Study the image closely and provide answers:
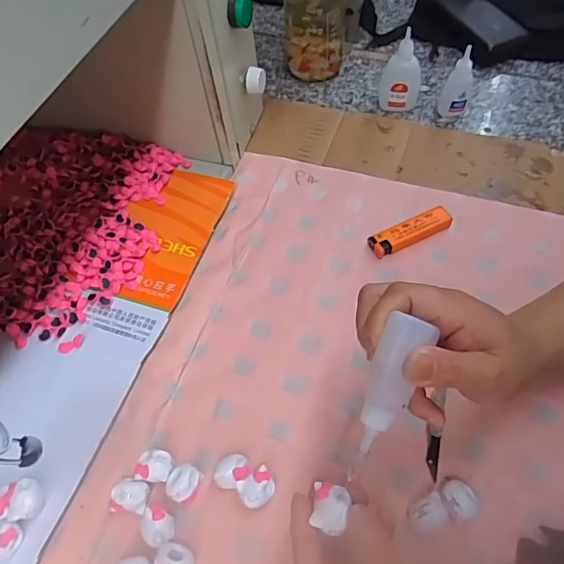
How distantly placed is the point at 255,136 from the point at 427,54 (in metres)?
0.266

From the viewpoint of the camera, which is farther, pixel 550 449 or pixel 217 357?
pixel 217 357

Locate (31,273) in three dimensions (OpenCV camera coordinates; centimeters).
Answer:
(-22.7, -0.8, 44.4)

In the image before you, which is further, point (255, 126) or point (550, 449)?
point (255, 126)

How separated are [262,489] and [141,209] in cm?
29.1

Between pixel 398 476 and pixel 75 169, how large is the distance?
1.387 feet

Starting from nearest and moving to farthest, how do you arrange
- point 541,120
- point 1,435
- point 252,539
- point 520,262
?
1. point 252,539
2. point 1,435
3. point 520,262
4. point 541,120

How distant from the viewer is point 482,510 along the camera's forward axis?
0.326 m

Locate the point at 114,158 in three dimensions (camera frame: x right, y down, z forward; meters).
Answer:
(-0.176, -0.129, 0.512)

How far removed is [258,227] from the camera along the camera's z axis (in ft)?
1.553

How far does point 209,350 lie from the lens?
0.414m

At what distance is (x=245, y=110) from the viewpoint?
528mm

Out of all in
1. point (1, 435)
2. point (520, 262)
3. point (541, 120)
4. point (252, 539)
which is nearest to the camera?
point (252, 539)

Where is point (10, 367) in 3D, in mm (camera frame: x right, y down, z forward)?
(-225, 71, 405)

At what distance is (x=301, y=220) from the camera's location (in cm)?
48.0

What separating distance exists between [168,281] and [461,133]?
35.2cm

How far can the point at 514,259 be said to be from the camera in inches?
17.63

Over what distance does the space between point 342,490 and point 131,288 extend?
0.853ft

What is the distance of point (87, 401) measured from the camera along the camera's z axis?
38.4cm

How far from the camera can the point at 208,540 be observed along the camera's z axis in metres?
0.332

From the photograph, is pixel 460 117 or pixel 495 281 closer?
pixel 495 281

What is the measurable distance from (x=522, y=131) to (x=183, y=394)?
448mm

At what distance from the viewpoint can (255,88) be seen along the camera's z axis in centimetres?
49.4
